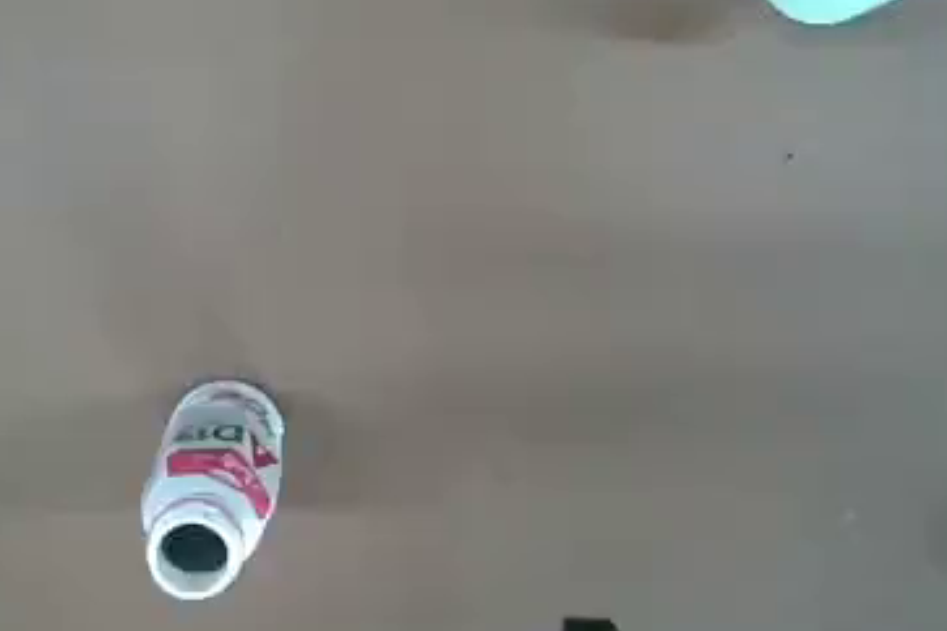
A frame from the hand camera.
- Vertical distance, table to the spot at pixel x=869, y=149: 0 millimeters
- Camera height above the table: 584 millimeters
